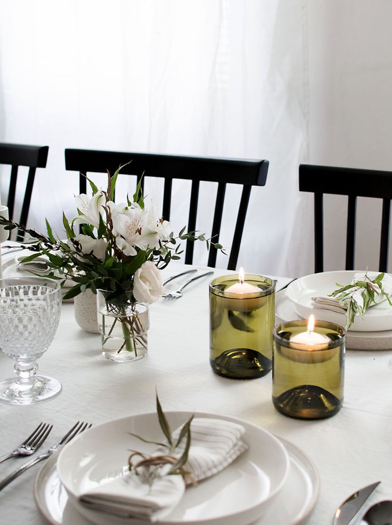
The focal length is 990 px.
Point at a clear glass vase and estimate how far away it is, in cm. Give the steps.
Pixel: (122, 326)
Endpoints: (111, 292), (130, 360)
Span in the image = sqrt((130 - 111)**2 + (360 - 292)**2) = 71 px
Actual span ~ 9.0 cm
Distance = focal length * actual span / span in the image = 990 * 9.0 / 71 = 125.5 cm
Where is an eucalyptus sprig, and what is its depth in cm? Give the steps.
Pixel: (163, 455)
Endpoints: (144, 481), (192, 415)
Span in the image = sqrt((192 - 144)**2 + (481 - 415)**2) = 82 px
Actual span ~ 7.5 cm
Distance = focal length * actual span / span in the image = 990 * 7.5 / 82 = 90.5 cm
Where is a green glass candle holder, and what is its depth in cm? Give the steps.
Pixel: (241, 327)
Endpoints: (239, 379), (246, 275)
Span in the image = sqrt((246 - 239)**2 + (379 - 275)**2) = 104 px
Actual span ~ 12.4 cm
Distance = focal length * actual span / span in the image = 990 * 12.4 / 104 = 118.0 cm
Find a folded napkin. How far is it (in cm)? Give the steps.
Pixel: (172, 486)
Endpoints: (104, 512), (244, 429)
Span in the image = sqrt((244 - 104)**2 + (512 - 429)**2) = 163 px
Actual span ~ 14.4 cm
Distance = focal length * actual span / span in the image = 990 * 14.4 / 163 = 87.5 cm
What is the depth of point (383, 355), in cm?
125.5
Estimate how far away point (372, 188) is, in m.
1.74
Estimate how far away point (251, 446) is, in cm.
97.6
